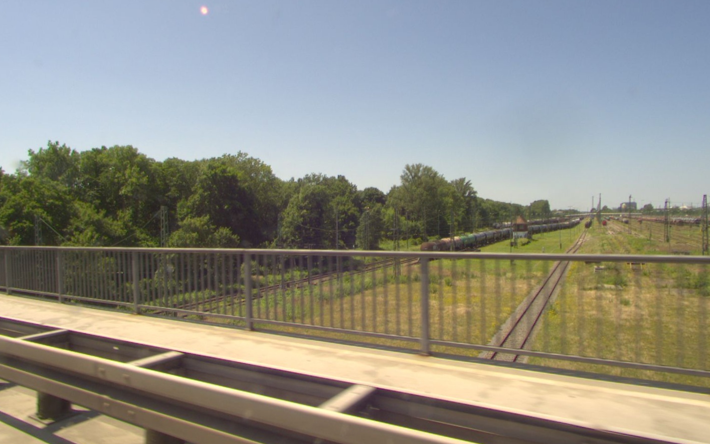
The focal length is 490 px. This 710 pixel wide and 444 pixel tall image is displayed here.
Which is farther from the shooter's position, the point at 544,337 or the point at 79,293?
the point at 544,337

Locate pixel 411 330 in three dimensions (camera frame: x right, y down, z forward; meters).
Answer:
(4.81, 8.99, 42.41)

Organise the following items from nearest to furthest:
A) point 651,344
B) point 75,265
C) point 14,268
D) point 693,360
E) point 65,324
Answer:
point 65,324 → point 75,265 → point 14,268 → point 693,360 → point 651,344

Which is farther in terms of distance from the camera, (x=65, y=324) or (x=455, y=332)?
(x=455, y=332)

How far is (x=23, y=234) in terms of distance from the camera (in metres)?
60.5

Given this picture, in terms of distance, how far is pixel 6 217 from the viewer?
60371mm

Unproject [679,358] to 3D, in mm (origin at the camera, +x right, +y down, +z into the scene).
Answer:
(21681, 8847, 34246)

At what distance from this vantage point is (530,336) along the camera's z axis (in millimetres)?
41925

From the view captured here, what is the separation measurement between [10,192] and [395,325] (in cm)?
5650

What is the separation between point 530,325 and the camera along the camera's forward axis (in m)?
46.6

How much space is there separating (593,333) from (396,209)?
3878 cm

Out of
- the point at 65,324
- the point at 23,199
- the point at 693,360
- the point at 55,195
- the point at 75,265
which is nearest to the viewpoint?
the point at 65,324

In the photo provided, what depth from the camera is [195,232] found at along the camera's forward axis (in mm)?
68927

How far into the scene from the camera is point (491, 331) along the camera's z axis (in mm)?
42725

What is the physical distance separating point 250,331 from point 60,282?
117 feet

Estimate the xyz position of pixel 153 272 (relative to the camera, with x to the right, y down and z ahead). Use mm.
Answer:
(-2964, 709, 7001)

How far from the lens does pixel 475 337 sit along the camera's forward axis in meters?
40.1

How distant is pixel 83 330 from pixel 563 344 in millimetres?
37900

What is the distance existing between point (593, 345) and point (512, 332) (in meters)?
7.64

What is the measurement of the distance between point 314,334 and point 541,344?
18.0 metres

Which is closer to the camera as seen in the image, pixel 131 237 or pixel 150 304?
pixel 150 304

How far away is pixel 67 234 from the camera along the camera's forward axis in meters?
67.4

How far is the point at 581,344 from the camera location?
1472 inches
